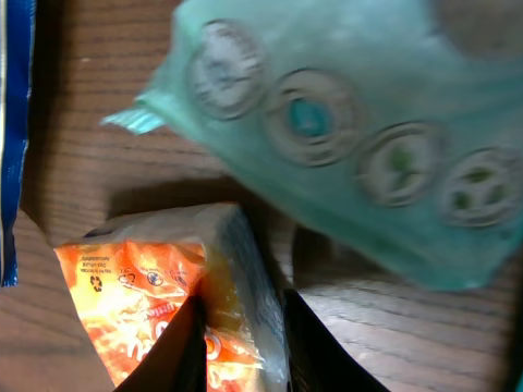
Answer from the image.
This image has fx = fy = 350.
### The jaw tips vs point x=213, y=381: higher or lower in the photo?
Higher

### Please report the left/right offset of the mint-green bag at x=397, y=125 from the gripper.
1 in to the right

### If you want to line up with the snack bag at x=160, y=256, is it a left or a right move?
Left

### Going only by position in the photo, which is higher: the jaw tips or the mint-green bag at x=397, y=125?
The mint-green bag at x=397, y=125

